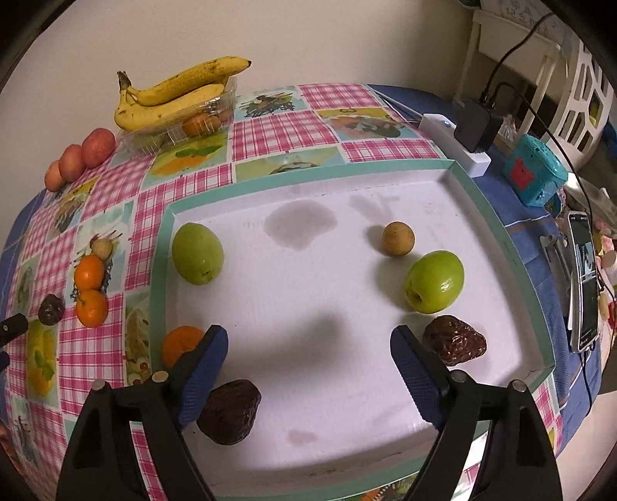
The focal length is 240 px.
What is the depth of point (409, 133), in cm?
26.3
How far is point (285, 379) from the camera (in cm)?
14.2
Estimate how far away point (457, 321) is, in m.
0.130
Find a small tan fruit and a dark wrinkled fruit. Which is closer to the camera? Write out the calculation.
Small tan fruit: pixel (397, 239), depth ≈ 16.7 cm
Dark wrinkled fruit: pixel (230, 409), depth ≈ 11.0 cm
Compare the depths: 11.0 < 16.7
Closer to the camera: dark wrinkled fruit
